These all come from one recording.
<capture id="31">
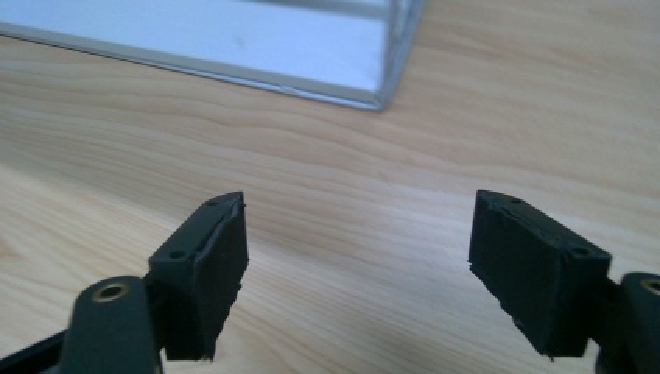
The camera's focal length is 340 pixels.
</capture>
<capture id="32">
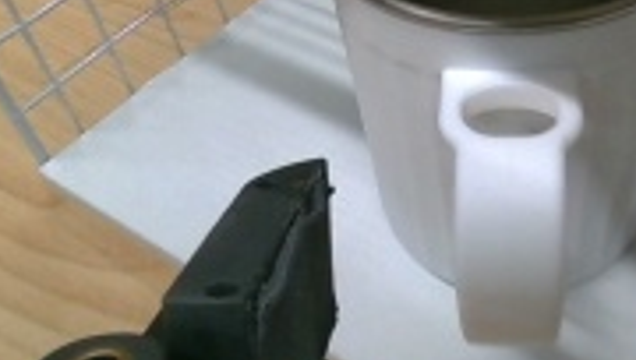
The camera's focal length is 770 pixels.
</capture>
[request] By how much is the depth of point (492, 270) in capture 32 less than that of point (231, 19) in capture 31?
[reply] 99 millimeters
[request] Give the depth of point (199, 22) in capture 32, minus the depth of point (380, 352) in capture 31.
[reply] 227 millimeters
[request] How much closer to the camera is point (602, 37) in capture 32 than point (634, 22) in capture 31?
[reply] 94 millimeters
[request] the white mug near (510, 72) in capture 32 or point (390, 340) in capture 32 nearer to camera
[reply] the white mug near (510, 72) in capture 32
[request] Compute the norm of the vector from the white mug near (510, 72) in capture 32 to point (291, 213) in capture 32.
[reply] about 74 millimeters
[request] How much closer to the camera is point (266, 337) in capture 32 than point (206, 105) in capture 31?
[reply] 137 millimeters
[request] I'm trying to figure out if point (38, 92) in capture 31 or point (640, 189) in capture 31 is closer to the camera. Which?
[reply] point (640, 189) in capture 31
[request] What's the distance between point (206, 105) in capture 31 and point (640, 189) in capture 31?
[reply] about 239 millimeters
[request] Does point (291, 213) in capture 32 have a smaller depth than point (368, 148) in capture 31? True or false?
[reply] true
